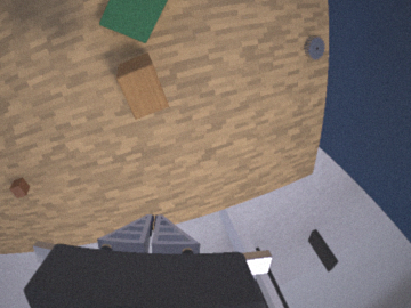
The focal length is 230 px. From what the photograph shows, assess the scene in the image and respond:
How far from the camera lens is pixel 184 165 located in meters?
0.484

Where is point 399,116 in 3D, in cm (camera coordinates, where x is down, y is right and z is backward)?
(-6.6, 44.5, -39.8)

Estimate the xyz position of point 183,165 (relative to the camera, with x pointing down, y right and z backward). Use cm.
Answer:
(2.3, -4.6, -48.3)

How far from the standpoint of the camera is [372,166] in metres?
0.528

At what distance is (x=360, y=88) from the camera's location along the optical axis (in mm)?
495

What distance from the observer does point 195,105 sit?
0.412 m

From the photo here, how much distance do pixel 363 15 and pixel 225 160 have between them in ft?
1.556

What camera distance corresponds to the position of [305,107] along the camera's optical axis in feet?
1.638

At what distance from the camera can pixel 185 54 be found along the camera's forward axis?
35.1 cm

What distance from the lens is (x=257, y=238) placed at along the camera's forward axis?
2.274m

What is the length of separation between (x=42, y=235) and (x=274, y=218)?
2002 mm

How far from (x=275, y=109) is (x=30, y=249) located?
768mm

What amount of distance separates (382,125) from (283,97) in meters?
0.279

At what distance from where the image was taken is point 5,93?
28.0 cm

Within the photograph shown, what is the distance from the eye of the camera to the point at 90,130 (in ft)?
1.234

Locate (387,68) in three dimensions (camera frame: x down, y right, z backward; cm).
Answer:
(-17.3, 41.5, -38.7)
